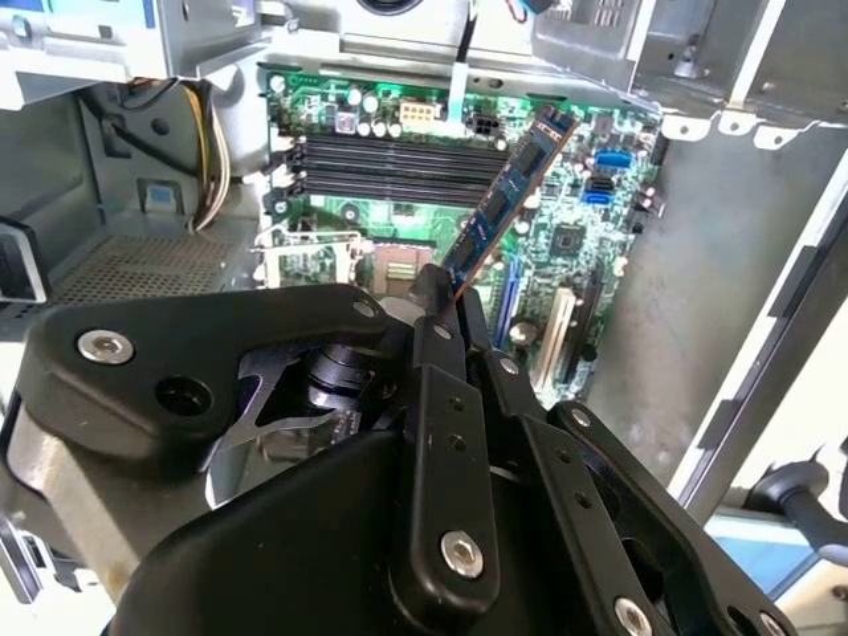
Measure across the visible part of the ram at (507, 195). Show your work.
Physical size ≈ 5.2 cm
Opposite edges: (454, 277), (562, 113)
Size in the image = √((562 − 454)² + (277 − 113)²) = 196 px
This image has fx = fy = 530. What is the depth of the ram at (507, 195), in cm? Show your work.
Distance = focal length × physical size / size in the image = 530 × 5.2 / 196 = 14.1 cm
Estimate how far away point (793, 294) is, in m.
0.211
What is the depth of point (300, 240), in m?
0.331
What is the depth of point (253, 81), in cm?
30.1
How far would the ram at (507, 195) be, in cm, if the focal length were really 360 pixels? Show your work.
Distance = focal length × physical size / size in the image = 360 × 5.2 / 196 = 9.6 cm
